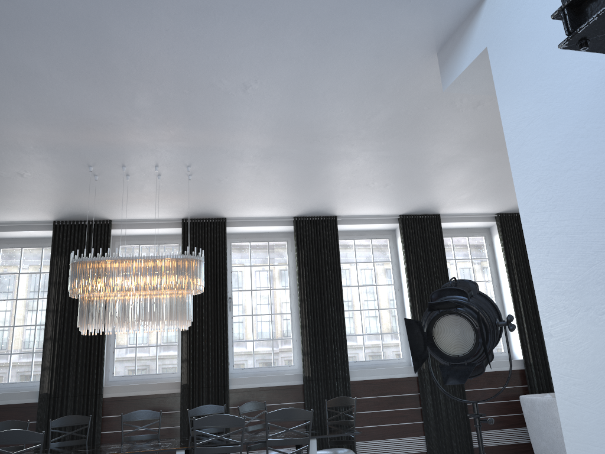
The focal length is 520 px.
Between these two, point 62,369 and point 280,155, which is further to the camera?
point 62,369

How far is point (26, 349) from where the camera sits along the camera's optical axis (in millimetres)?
6729

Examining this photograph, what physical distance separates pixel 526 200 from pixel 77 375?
5700 millimetres

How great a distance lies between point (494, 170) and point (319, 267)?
8.58 feet

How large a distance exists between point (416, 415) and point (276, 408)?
184 centimetres

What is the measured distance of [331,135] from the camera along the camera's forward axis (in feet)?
16.0

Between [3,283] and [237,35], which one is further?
[3,283]

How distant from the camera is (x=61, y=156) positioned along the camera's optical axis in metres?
4.95

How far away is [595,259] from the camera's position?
7.55ft

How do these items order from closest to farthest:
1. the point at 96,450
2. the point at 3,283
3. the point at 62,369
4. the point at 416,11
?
the point at 416,11 → the point at 96,450 → the point at 62,369 → the point at 3,283

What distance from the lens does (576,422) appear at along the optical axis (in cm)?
239

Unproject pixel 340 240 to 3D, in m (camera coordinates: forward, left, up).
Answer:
(7.77, -0.57, -0.51)

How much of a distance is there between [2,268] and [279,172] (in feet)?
13.6

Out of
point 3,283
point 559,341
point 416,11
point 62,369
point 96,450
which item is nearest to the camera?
point 559,341

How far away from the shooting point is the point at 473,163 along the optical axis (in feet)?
19.0

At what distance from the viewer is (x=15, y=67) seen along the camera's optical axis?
3551 millimetres

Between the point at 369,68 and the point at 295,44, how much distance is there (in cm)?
64

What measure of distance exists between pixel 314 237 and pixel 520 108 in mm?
4713

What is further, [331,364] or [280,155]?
[331,364]

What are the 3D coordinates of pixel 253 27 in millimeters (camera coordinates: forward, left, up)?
(3298, 311, 1124)

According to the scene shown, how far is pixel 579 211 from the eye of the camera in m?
2.40

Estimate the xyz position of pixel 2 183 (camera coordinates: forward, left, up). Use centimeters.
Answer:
(551, 316, 24)

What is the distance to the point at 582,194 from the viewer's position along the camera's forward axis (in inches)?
93.8
